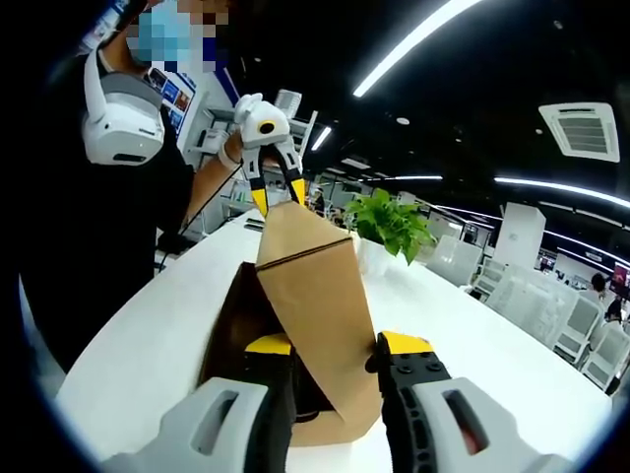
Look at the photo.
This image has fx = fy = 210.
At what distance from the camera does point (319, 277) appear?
0.3 ft.
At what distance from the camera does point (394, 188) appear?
17.9 ft.
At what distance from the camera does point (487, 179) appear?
11.6 ft.
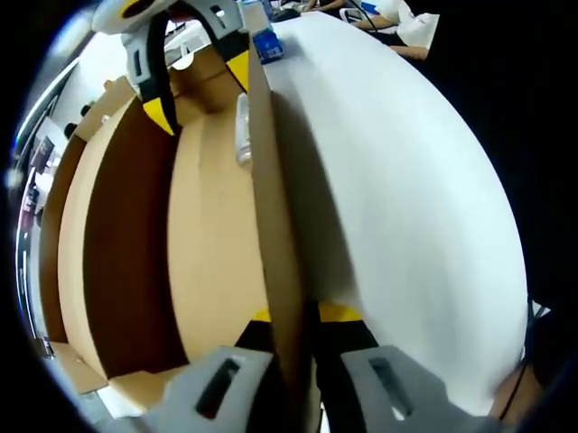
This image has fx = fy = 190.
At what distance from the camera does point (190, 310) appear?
0.5 ft.
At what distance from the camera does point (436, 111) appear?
0.5 ft.
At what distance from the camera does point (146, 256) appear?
0.5 ft.
